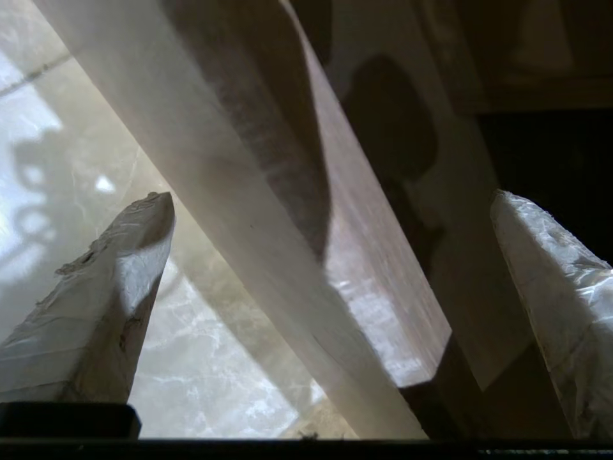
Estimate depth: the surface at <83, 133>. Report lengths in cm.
The depth is 42.2 centimetres.
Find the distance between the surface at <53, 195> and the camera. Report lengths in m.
0.423 metres, roughly.
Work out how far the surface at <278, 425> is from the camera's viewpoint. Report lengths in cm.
Maybe 58.8 centimetres.
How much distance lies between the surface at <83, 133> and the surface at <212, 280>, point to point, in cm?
21.7 centimetres
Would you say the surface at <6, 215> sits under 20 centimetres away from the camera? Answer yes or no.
no
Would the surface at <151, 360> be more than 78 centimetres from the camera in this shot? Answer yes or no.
no
